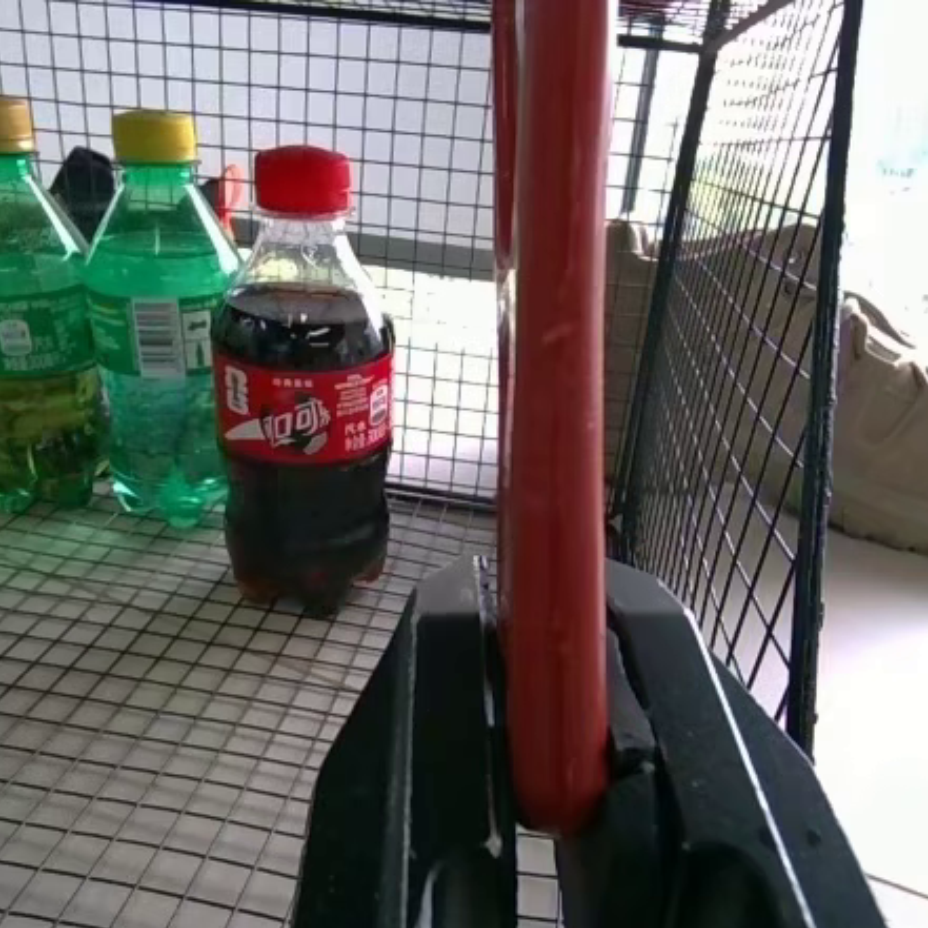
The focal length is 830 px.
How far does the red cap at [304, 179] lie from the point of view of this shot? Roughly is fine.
About 253mm.

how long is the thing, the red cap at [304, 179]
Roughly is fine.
About 29mm.

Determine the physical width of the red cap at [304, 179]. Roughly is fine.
About 20mm.

